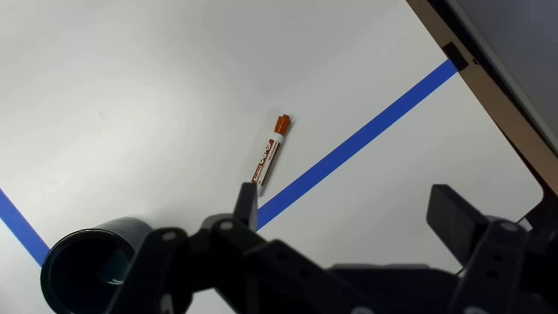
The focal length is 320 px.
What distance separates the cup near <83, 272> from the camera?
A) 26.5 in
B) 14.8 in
B) 14.8 in
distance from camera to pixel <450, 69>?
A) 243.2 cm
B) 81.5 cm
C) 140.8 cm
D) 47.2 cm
D) 47.2 cm
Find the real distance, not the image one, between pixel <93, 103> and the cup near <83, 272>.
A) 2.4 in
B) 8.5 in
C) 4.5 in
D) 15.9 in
B) 8.5 in
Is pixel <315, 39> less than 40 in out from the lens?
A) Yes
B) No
A) Yes
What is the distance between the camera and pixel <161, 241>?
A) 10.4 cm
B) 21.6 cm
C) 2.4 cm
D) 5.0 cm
A) 10.4 cm
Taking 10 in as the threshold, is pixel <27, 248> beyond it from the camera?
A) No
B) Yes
B) Yes
